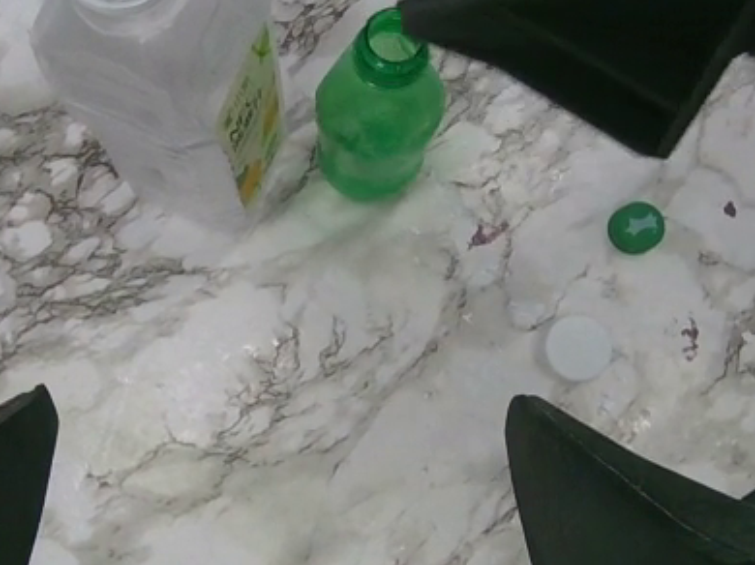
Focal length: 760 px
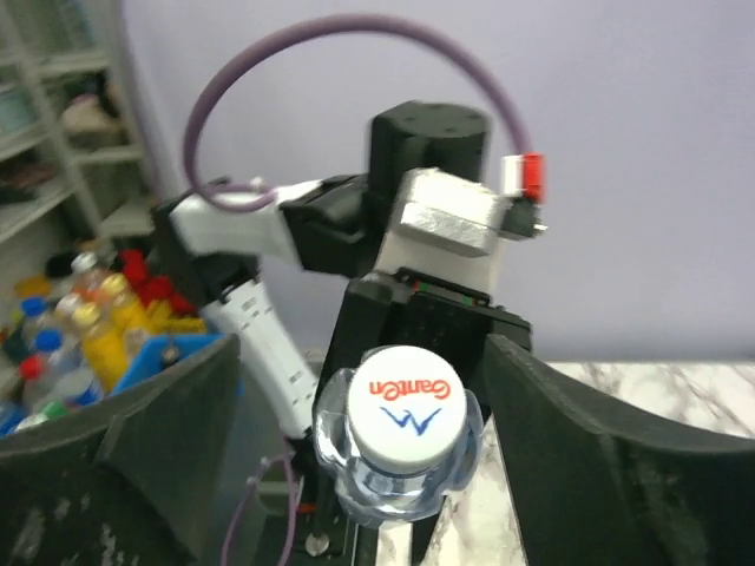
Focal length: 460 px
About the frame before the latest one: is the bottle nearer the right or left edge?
left
